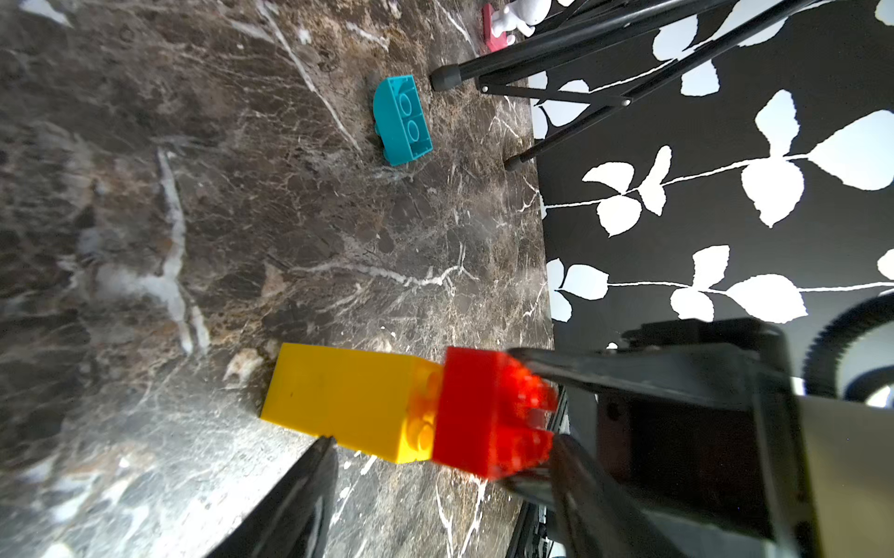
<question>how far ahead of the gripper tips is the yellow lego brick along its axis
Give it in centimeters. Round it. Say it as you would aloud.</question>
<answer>Two centimetres</answer>
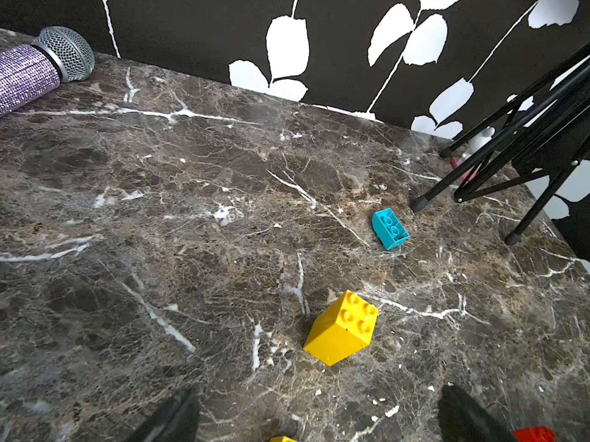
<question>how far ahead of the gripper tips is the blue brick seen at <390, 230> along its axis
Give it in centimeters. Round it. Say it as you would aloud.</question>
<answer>Twenty-eight centimetres</answer>
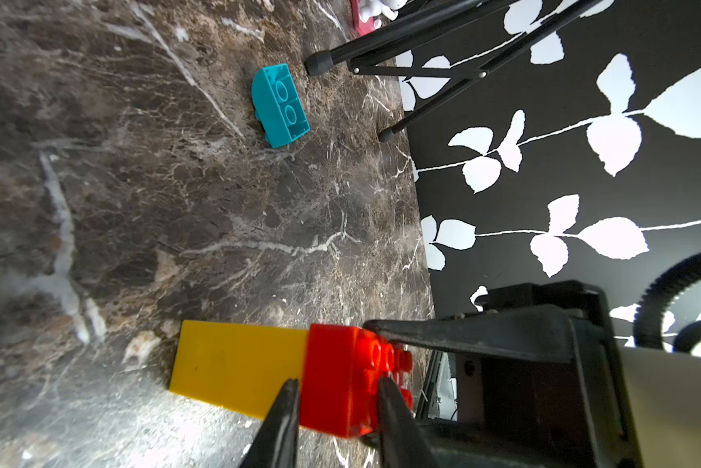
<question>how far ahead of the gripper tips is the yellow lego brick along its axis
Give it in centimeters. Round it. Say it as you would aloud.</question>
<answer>Two centimetres</answer>
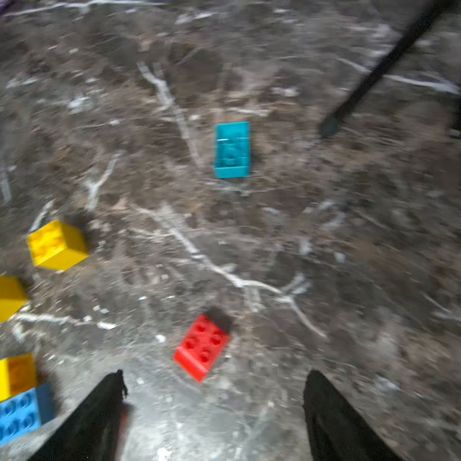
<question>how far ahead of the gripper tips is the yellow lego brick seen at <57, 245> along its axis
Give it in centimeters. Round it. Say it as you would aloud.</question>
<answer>Fifteen centimetres</answer>
